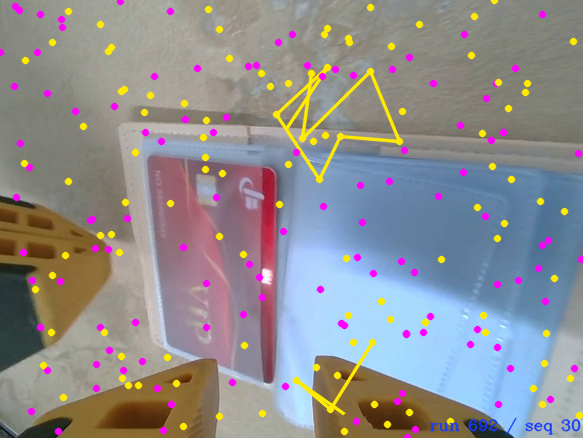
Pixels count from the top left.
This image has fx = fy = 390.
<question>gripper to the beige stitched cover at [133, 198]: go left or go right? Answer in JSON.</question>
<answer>{"value": "left"}</answer>
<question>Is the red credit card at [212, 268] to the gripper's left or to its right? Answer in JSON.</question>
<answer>{"value": "left"}</answer>
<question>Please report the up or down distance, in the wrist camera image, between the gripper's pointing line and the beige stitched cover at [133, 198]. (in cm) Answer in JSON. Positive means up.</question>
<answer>{"up_cm": 1.0}</answer>
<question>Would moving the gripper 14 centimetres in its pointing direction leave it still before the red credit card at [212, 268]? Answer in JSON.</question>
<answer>{"value": false}</answer>
